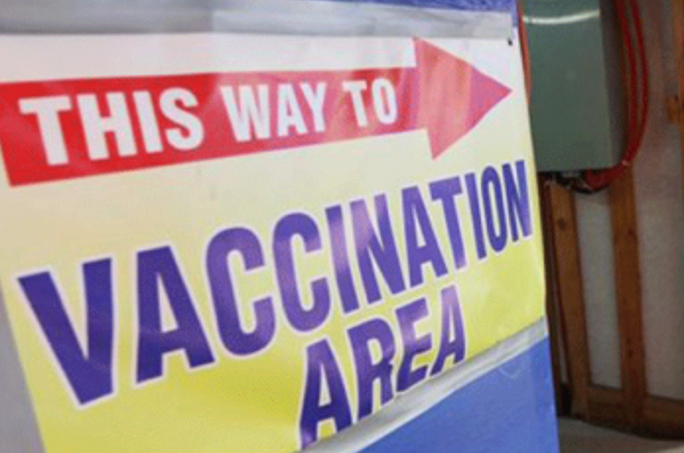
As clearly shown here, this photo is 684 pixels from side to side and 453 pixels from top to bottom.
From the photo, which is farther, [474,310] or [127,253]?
[474,310]

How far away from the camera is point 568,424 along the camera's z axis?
8.58 feet

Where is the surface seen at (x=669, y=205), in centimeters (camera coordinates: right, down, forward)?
(118, -8, 219)

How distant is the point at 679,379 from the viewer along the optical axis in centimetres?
229

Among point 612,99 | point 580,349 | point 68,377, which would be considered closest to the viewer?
point 68,377

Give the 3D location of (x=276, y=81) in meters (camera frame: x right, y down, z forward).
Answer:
(-0.08, -0.19, 0.89)

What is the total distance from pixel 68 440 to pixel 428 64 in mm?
730

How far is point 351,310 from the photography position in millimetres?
948

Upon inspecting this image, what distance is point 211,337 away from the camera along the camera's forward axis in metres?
0.82

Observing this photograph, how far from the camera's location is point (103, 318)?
0.75m

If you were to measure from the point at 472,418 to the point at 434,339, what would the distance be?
215 mm

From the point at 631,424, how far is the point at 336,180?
210 cm

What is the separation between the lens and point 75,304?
0.74 m

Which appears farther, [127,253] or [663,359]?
[663,359]

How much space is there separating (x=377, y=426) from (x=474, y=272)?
316mm

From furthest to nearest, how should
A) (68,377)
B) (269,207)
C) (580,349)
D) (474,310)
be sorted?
(580,349)
(474,310)
(269,207)
(68,377)

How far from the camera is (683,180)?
2083 millimetres

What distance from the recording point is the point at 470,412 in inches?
46.1

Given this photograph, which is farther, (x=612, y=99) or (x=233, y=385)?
(x=612, y=99)

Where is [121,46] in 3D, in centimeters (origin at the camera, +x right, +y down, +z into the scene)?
(-23, -19, 77)

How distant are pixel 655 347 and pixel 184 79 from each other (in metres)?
2.16

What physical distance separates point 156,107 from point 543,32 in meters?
1.86

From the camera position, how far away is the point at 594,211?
243cm
